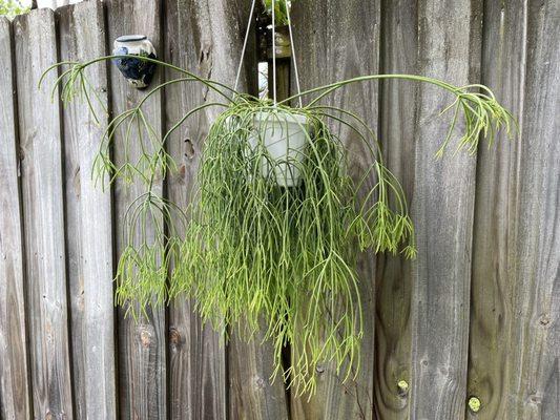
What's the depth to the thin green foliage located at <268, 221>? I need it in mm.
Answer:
1144 millimetres
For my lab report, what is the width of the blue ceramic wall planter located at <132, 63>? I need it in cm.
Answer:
10.2 centimetres
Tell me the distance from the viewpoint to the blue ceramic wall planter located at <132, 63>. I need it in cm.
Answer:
148.1 centimetres
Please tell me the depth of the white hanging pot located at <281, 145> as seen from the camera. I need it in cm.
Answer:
114.6 centimetres
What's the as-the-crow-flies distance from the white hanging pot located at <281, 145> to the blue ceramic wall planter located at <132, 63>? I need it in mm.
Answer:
553 millimetres
